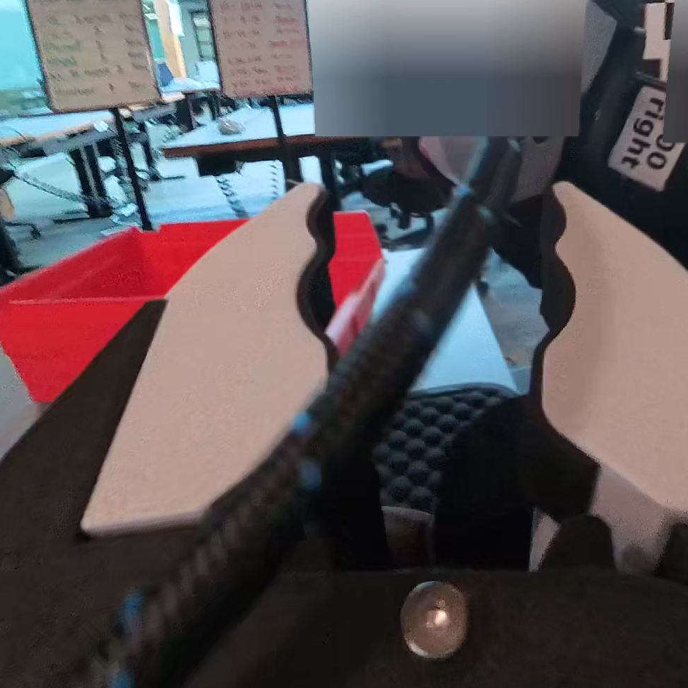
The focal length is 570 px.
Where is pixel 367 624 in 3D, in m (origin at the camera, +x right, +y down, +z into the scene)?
(0.003, 0.023, 0.055)

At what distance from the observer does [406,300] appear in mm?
71

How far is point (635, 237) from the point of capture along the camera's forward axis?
0.095 metres

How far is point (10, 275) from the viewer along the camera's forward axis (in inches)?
132.10

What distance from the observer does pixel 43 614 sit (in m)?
0.065

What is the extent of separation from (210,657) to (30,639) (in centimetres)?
1.9

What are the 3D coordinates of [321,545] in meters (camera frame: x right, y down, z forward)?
(-0.001, 0.020, 0.065)

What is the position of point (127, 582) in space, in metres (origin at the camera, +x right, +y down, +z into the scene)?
(-0.020, 0.022, 0.066)

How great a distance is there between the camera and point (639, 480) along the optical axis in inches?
2.52

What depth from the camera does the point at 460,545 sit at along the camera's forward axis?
313mm

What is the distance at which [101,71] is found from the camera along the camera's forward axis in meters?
1.421

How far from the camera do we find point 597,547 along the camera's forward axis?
0.060 m

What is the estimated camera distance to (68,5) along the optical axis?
1.352 metres

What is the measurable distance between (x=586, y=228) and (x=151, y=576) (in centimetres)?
8.4
